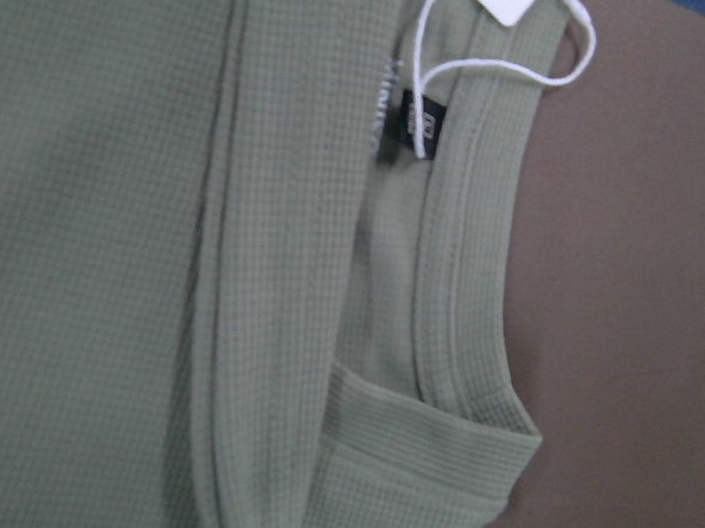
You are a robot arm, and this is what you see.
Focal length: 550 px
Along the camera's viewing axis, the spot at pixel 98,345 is 12.8 centimeters out.
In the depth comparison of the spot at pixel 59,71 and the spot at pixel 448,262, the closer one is the spot at pixel 59,71.
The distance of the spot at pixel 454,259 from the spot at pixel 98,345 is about 9.1 centimeters.
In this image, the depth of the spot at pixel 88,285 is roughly 12.6 centimeters.
